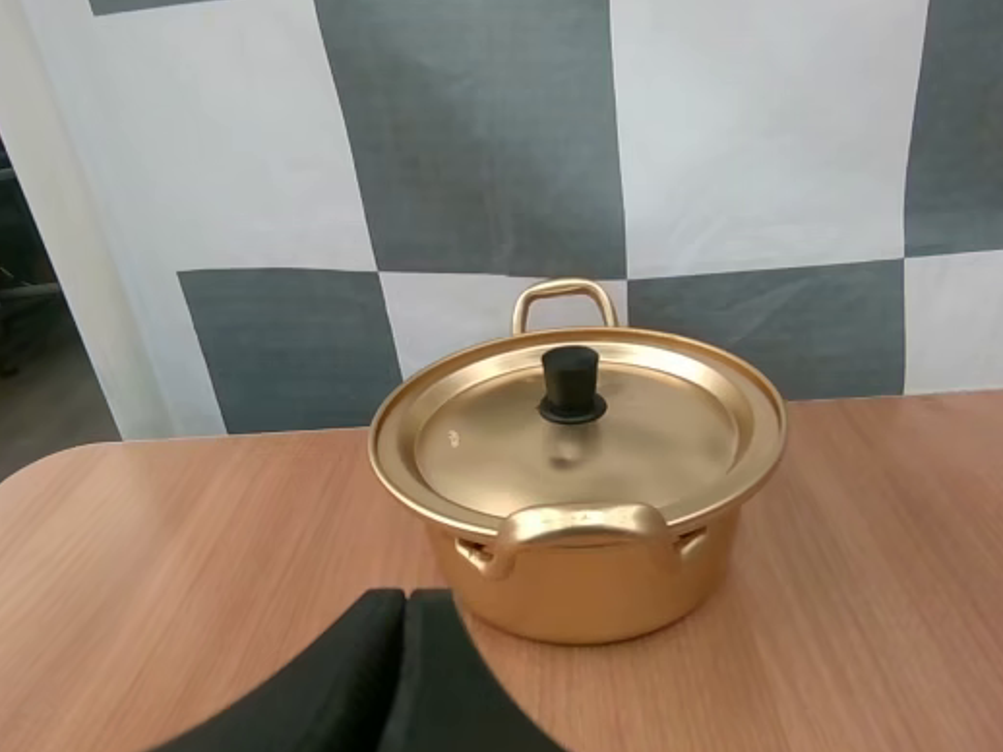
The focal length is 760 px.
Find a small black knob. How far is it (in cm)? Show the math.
Position in the image: (570, 384)
Edge pixels: (573, 345), (573, 425)
Span in the image = 425 − 345 = 80 px
True span ≈ 3.2 cm
Distance from the camera = focal length × true span / span in the image = 760 × 3.2 / 80 = 30.4 cm
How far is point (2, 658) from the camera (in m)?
0.33
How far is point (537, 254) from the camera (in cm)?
45.1
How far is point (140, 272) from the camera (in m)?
0.53
